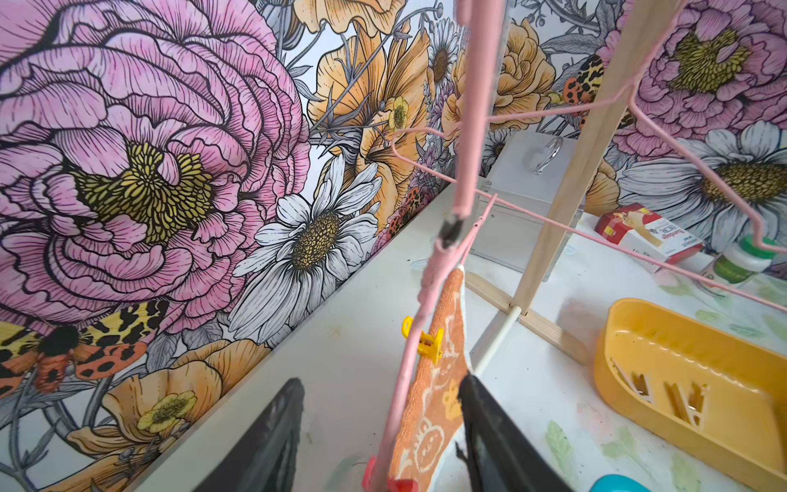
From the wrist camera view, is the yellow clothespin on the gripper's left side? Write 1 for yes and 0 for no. 0
